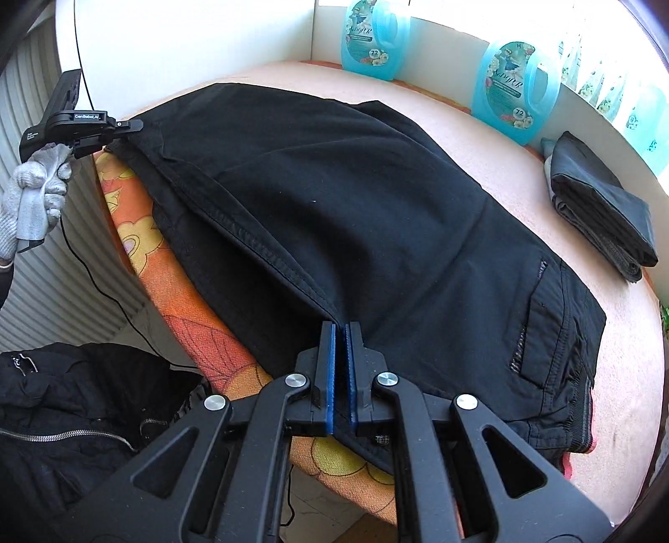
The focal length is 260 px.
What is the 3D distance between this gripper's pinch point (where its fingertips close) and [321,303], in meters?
0.019

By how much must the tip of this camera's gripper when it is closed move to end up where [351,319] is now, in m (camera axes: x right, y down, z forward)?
(0.007, -0.007, 0.006)

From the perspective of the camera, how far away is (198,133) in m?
0.232

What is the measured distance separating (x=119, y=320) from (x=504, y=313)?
1143 mm

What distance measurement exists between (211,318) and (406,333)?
0.113 metres

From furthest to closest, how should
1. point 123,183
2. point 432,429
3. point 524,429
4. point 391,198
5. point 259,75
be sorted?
point 259,75, point 123,183, point 391,198, point 524,429, point 432,429

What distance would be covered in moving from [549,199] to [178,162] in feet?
1.535

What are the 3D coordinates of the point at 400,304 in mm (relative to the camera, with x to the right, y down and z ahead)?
(37, 23, 143)

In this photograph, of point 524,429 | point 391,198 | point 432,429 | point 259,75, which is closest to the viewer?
point 432,429

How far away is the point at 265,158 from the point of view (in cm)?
19.6

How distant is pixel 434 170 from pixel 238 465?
0.737 feet

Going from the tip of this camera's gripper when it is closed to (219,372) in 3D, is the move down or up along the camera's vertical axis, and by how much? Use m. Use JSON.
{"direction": "down", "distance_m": 0.023}

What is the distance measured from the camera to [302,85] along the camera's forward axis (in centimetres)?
39.2

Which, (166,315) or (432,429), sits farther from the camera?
(166,315)

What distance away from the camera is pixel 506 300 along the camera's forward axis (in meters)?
0.154

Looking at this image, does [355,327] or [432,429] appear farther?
[355,327]

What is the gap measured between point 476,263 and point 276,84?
463 mm

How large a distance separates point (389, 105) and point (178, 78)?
1.494ft

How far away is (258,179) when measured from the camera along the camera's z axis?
0.181m

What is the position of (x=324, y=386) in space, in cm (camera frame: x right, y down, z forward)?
(-0.4, 3.8, 7.4)

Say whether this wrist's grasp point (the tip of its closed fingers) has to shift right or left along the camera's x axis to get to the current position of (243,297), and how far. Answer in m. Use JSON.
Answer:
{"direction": "left", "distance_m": 0.055}

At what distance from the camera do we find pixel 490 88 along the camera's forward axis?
341 millimetres

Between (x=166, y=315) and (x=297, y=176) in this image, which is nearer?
(x=166, y=315)

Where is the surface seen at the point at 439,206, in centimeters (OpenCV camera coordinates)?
(7.9, -4.4, 18.4)

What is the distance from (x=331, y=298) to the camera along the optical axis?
0.455ft

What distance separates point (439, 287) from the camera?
151 millimetres

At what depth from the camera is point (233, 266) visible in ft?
0.498
